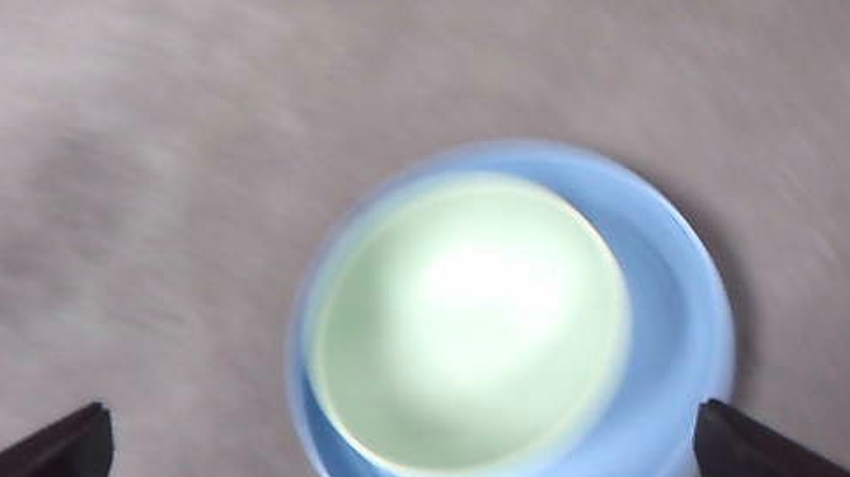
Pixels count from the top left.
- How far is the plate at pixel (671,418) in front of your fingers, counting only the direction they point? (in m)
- 0.186 m
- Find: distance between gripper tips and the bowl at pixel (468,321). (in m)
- 0.269 m
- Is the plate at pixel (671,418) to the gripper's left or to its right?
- Right
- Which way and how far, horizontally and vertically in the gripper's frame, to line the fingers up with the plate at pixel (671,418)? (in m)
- Right 0.115 m / down 0.124 m
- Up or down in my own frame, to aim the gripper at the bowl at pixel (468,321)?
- Down
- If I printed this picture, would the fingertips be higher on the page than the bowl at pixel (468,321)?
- No
